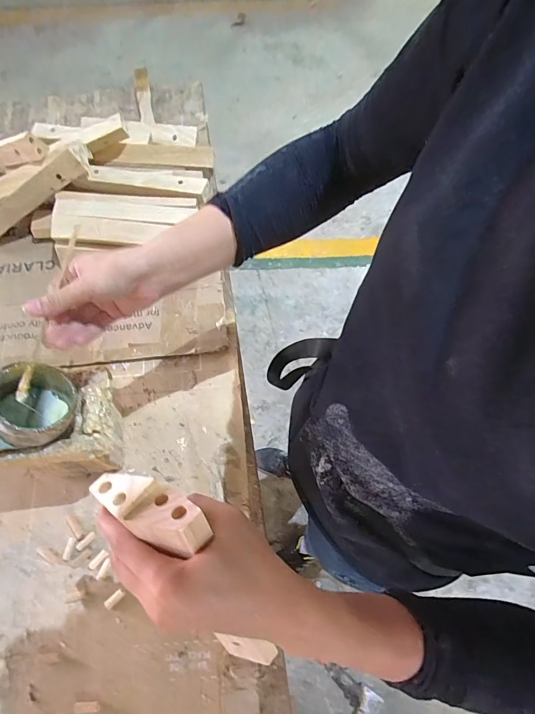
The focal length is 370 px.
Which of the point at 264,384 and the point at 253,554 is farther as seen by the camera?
the point at 264,384

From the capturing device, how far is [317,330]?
1500 millimetres

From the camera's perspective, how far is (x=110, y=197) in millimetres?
668

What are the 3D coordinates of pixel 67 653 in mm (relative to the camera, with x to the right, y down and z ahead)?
(-258, 381, 392)

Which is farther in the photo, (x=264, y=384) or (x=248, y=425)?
(x=264, y=384)

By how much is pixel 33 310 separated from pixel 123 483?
215 mm

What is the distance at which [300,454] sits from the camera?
1.400 feet

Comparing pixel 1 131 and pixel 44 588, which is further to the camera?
pixel 1 131

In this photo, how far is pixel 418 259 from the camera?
0.235m

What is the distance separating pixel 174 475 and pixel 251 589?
0.337 meters

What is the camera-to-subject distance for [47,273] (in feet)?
2.205

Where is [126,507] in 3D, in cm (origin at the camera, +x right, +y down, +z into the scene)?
(-9.1, 9.7, 21.4)

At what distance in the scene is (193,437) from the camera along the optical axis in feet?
1.789

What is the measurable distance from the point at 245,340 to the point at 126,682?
123.6 centimetres

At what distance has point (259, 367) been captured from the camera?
145.7 centimetres

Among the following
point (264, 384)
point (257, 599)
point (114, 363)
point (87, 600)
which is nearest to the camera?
point (257, 599)

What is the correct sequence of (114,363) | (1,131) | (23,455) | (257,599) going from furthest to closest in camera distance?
(1,131), (114,363), (23,455), (257,599)

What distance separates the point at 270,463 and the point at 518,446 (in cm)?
111.8

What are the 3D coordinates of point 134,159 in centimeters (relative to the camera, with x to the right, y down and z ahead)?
(-26.7, -36.6, 75.8)

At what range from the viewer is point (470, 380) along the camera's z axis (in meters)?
0.201

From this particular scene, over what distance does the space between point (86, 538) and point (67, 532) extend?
0.104ft

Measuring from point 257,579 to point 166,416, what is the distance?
38.1 centimetres

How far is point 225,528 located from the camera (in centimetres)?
22.9
